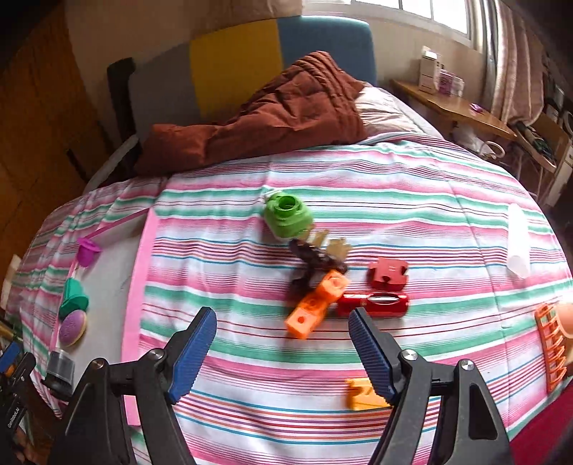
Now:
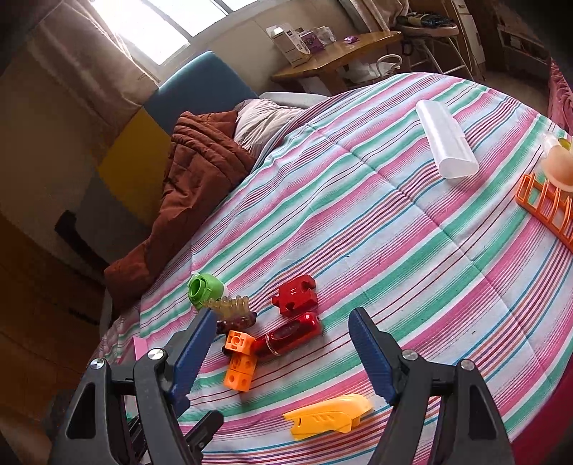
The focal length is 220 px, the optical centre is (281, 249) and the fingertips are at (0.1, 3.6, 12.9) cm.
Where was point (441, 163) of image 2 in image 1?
[513, 256]
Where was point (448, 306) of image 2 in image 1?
[482, 346]
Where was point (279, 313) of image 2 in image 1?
[365, 279]
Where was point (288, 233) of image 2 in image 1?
[390, 217]
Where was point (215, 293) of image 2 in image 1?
[307, 222]
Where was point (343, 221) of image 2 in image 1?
[438, 241]
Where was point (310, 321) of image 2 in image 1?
[404, 301]
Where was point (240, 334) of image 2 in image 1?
[341, 279]
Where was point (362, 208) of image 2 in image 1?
[453, 243]
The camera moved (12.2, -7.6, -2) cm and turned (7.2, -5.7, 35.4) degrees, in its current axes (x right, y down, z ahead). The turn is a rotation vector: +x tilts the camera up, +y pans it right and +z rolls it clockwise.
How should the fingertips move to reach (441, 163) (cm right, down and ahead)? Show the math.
In image 1: (513, 256)
Lens distortion: too large to triangulate
Estimated depth: about 17.4 cm
Right of the camera: about 16.8 cm
Down from the camera: about -9.1 cm
Offset = (right, down, depth) - fingertips = (16.8, -9.1, 17.4) - (0.1, 3.6, 12.9) = (16.7, -12.7, 4.5) cm
Between the fingers? no
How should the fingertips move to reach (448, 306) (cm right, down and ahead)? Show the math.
In image 1: (482, 346)
Lens distortion: too large to triangulate
Estimated depth: about 13.6 cm
Right of the camera: about 13.4 cm
Down from the camera: about 4.6 cm
Offset = (right, down, depth) - fingertips = (13.4, 4.6, 13.6) - (0.1, 3.6, 12.9) = (13.3, 1.0, 0.7) cm
Between the fingers? no
